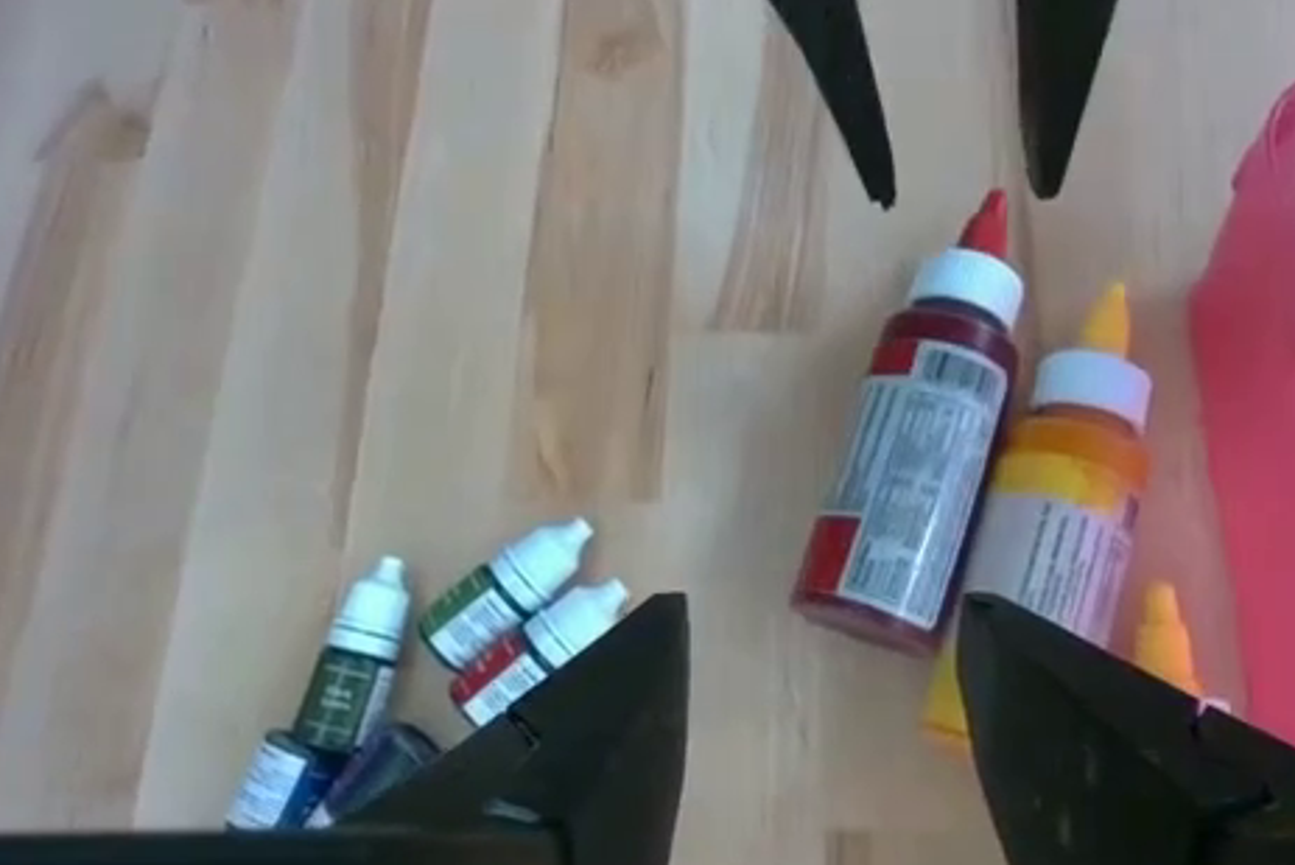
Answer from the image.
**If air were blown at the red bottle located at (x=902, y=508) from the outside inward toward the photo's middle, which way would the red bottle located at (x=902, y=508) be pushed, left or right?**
left

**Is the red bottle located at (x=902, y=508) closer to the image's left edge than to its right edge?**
no

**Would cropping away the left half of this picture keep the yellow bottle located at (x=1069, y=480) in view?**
yes

